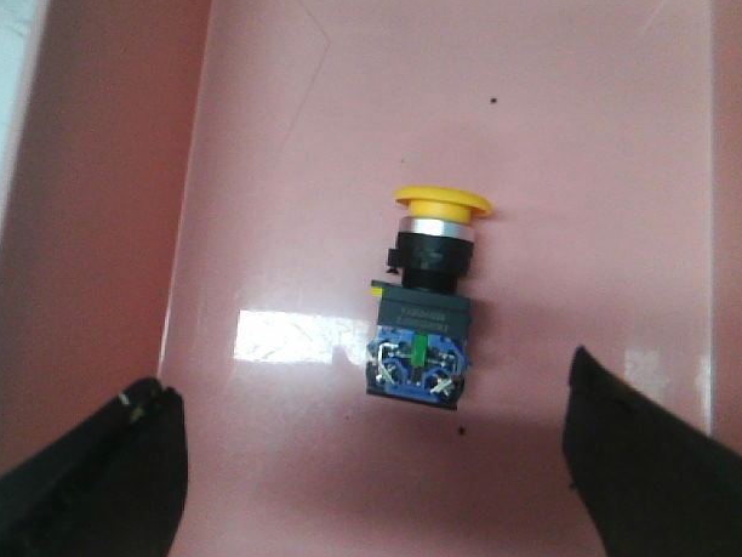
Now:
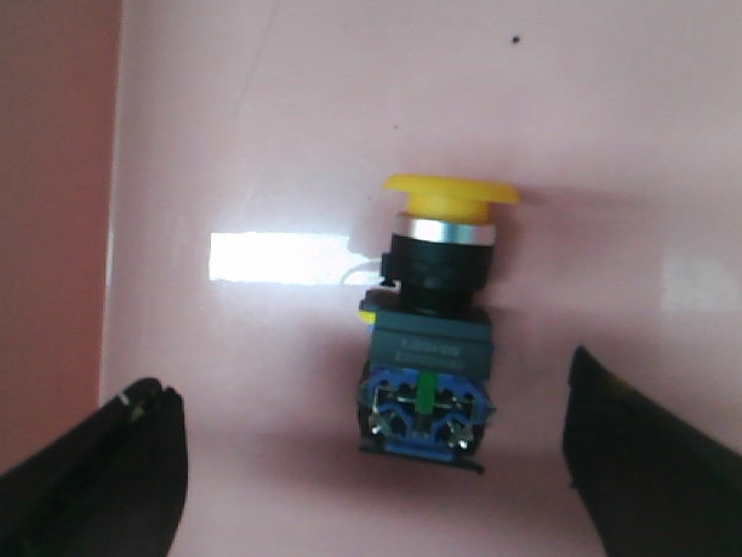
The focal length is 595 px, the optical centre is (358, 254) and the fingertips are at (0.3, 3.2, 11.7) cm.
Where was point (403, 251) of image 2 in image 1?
[405, 243]
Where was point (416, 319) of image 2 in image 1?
[413, 293]
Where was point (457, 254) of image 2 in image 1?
[446, 244]
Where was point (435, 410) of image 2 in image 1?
[426, 364]
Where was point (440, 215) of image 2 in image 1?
[434, 215]
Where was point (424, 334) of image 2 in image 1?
[419, 304]
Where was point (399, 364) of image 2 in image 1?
[399, 326]
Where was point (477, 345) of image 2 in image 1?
[458, 313]
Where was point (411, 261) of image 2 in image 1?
[412, 249]
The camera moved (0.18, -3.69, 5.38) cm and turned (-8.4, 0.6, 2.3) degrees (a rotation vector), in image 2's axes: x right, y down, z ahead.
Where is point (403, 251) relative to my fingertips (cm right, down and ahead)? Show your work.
In image 1: (405, 243)
Lens distortion: small
Without the rotation = (405, 243) rotated by (8.4, -0.6, -2.3) degrees = (397, 153)
Disparity in y = 153 - 251 = -98 px
Pixels from centre = 153 - 254 = -101 px
Depth = (focal length × move down - pixels from centre × move ahead) / disparity = (595 × (-3.69) - (-101) × 5.38) / (-98) = (-2195.55 - (-543.38)) / (-98) = -1652.17 / (-98) = 16.9 cm
Right of the camera = (x - centre x) × depth / focal length = (403 - 358) × 16.9 / 595 = 1.3 cm
Down from the camera = (y - centre y) × depth / focal length = (251 - 254) × 16.9 / 595 = -0.1 cm
Offset = (right, down, depth) - fingertips = (1.3, -0.1, 16.9) - (0.3, 3.2, 11.7) = (1.0, -3.3, 5.2) cm
If I closed now, would that point be between the fingertips? no
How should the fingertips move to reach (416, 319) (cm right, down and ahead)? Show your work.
In image 1: (413, 293)
Lens distortion: small
Without the rotation = (413, 293) rotated by (8.4, -0.6, -2.3) degrees = (407, 204)
Disparity in y = 204 - 319 = -115 px
Pixels from centre = 204 - 254 = -50 px
Depth = (focal length × move down - pixels from centre × move ahead) / disparity = (595 × (-3.69) - (-50) × 5.38) / (-115) = (-2195.55 - (-269)) / (-115) = -1926.55 / (-115) = 16.8 cm
Right of the camera = (x - centre x) × depth / focal length = (416 - 358) × 16.8 / 595 = 1.6 cm
Down from the camera = (y - centre y) × depth / focal length = (319 - 254) × 16.8 / 595 = 1.8 cm
Offset = (right, down, depth) - fingertips = (1.6, 1.8, 16.8) - (0.3, 3.2, 11.7) = (1.3, -1.4, 5.1) cm
If I closed now, would that point be between the fingertips? no
